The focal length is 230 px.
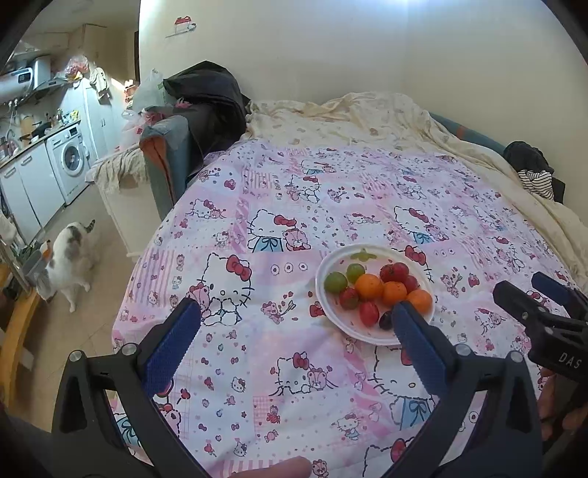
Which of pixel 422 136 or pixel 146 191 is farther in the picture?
pixel 422 136

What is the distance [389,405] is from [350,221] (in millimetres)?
370

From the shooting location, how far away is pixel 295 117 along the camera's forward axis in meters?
1.252

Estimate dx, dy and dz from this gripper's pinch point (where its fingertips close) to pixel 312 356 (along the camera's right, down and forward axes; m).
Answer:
(0.021, 0.113, 0.120)

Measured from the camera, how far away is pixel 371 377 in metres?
0.233

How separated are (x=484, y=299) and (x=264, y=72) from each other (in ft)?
5.446

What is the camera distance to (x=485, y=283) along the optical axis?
324 millimetres

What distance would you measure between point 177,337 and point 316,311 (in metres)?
0.245

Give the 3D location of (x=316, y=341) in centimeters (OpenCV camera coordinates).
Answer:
(2.6, 13.3, 26.5)

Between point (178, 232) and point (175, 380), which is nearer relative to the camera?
point (175, 380)

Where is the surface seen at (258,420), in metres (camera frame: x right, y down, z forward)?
(-0.040, 0.199, 0.183)

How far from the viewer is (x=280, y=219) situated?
46.5 cm

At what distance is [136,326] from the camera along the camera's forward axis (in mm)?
233

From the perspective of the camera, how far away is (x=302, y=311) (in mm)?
305

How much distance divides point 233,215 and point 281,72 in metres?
1.375

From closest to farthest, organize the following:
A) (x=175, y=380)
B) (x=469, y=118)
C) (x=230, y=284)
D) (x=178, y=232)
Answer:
(x=175, y=380), (x=230, y=284), (x=178, y=232), (x=469, y=118)

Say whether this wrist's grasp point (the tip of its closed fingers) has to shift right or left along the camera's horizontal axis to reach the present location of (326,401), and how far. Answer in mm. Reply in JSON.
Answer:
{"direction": "right", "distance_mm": 35}

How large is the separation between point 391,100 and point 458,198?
1092mm

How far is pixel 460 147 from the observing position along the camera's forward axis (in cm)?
87.8

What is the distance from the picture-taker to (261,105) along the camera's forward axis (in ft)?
4.360

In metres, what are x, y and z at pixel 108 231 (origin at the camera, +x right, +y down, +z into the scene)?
(-1.016, -0.025, 0.919)

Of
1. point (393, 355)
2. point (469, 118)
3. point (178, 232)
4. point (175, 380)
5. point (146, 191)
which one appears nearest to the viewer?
point (175, 380)

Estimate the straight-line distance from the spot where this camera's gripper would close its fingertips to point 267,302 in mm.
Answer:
206

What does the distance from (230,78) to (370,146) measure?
0.885 metres

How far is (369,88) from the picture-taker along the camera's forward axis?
1.378m

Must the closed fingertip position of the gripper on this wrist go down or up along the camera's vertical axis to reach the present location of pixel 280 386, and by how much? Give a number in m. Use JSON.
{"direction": "down", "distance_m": 0.135}

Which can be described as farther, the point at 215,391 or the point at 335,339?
the point at 335,339
